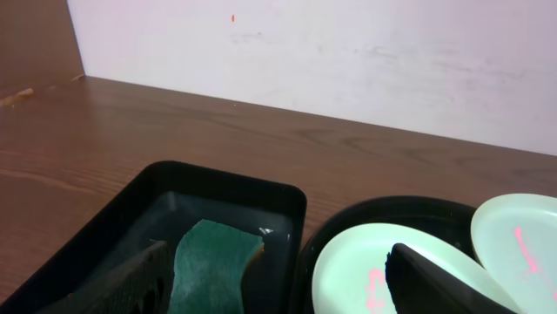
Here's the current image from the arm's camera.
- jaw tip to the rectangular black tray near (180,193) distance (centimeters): 28
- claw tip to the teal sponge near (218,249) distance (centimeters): 17
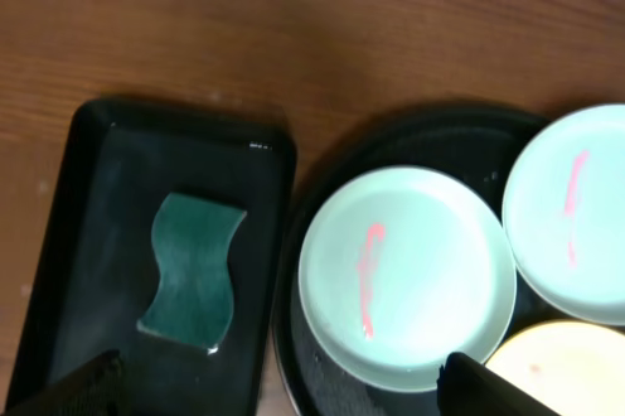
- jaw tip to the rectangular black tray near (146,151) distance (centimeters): 32
